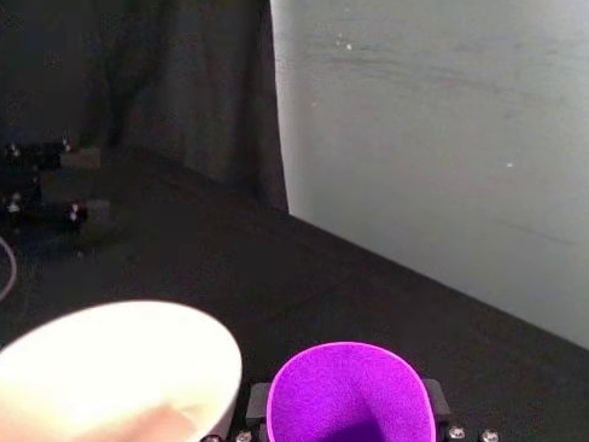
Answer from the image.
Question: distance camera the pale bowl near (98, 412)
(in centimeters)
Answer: Depth: 29.6 cm.

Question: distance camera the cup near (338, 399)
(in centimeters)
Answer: Depth: 16.5 cm.

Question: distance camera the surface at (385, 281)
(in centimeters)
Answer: Depth: 45.7 cm.

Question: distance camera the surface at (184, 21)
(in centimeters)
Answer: Depth: 86.1 cm.

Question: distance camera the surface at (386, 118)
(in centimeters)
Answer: Depth: 80.8 cm.

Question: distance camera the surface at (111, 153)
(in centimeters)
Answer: Depth: 85.7 cm.

